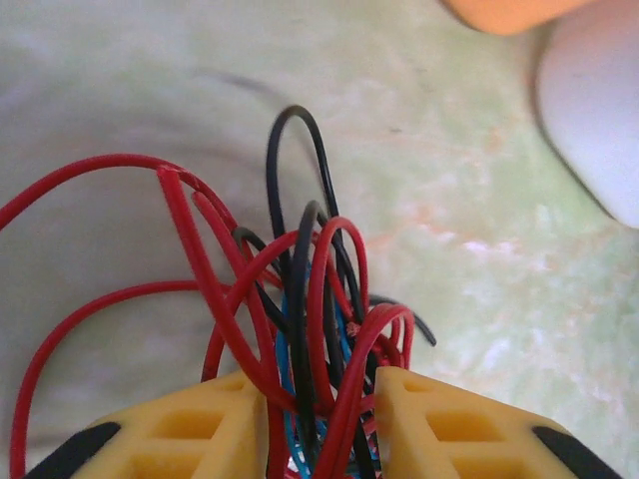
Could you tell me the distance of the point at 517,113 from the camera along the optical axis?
21.4 cm

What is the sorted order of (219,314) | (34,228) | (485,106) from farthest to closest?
(485,106) > (34,228) > (219,314)

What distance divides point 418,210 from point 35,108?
144mm

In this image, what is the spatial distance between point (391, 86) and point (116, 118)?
0.112 meters

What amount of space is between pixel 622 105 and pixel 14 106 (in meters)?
0.234

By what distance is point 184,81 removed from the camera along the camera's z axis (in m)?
0.130

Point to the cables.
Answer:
[309,290]

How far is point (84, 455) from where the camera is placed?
5.7 centimetres

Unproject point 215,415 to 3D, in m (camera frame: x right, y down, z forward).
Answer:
(-0.019, 0.032, 0.070)

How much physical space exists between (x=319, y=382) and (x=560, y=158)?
221mm

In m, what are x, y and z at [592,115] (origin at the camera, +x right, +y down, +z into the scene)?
(0.134, -0.061, 0.191)

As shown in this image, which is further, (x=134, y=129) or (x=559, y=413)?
(x=559, y=413)

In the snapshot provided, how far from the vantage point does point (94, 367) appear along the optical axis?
114mm

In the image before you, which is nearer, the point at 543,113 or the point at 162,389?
the point at 162,389

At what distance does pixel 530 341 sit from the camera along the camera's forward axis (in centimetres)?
21.1

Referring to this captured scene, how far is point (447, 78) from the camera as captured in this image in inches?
7.44

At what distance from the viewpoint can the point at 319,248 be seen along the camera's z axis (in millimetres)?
94

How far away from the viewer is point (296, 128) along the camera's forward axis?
0.488 ft
